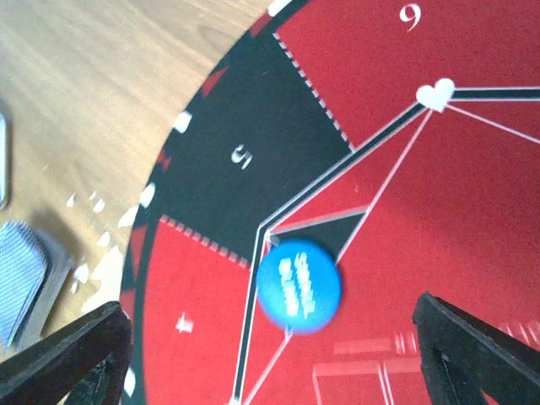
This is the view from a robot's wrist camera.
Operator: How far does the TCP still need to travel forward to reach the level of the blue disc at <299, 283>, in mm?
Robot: 69
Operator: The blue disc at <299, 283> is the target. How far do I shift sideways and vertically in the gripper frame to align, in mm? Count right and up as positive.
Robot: 14, -44
